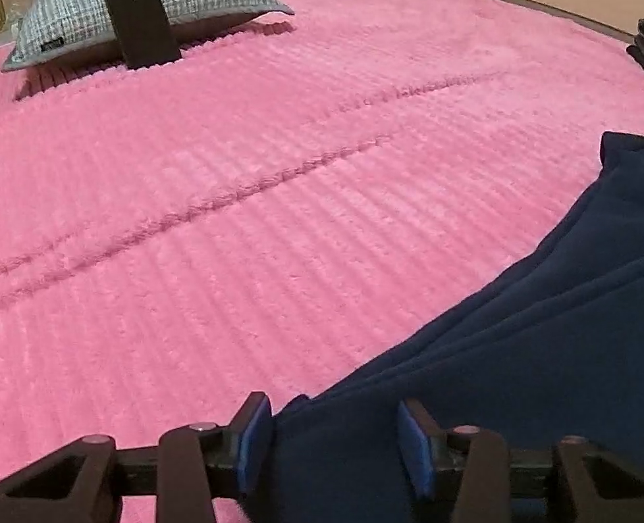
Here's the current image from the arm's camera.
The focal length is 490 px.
Find the real distance, not the image one, between the pink bed seen at (210, 214) and the spot at pixel (573, 465). Answer: 29.4 cm
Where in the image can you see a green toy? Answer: not in this picture
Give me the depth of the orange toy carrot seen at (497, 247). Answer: no orange toy carrot in view
For this photo, is the spot at pixel (12, 95) or the spot at pixel (479, 179) closer to the camera? Answer: the spot at pixel (479, 179)
By what amount is the spot at pixel (276, 379) deeper than the spot at pixel (315, 427)? Answer: 6.1 cm
